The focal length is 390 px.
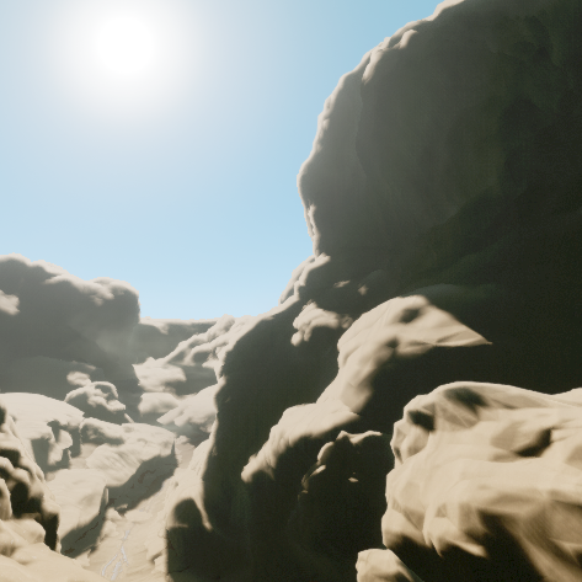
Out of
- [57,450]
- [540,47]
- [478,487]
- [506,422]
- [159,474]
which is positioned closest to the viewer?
[478,487]

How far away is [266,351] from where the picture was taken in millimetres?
33845

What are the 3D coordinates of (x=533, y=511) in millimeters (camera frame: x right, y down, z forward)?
(4953, 4562, 8493)

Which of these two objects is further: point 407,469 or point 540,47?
point 540,47

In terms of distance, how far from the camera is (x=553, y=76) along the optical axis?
104 feet

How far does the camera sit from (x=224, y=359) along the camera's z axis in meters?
36.3

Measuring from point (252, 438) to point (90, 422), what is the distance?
98.7 feet

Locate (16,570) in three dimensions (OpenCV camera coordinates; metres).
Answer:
(-4.71, 4.79, 6.24)

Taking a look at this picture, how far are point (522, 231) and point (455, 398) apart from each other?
65.6ft

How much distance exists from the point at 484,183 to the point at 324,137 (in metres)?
15.0

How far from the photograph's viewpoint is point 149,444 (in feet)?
163

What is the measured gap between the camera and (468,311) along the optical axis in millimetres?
22359

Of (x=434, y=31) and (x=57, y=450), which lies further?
(x=57, y=450)

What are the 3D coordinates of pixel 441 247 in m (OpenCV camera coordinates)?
(11.80, -3.37, 32.71)

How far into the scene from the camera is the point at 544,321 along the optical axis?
20.8 m

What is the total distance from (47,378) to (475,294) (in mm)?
65338

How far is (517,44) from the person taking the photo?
3215 cm

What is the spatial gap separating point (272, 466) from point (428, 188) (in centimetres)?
2526

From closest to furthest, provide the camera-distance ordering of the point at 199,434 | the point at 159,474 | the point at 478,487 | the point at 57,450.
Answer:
the point at 478,487, the point at 57,450, the point at 159,474, the point at 199,434

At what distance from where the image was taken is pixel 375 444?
2000cm

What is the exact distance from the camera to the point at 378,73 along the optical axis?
33528 millimetres

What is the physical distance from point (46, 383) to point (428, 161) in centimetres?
6303

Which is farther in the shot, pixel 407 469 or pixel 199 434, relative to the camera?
pixel 199 434
